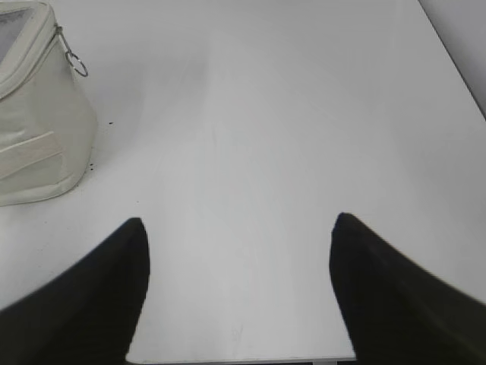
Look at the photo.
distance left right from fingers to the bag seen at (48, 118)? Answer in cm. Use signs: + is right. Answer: -16.3
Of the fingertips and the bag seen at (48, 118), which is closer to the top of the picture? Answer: the bag seen at (48, 118)
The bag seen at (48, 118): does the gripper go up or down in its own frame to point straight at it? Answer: down
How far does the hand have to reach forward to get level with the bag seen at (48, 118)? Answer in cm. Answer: 21.9
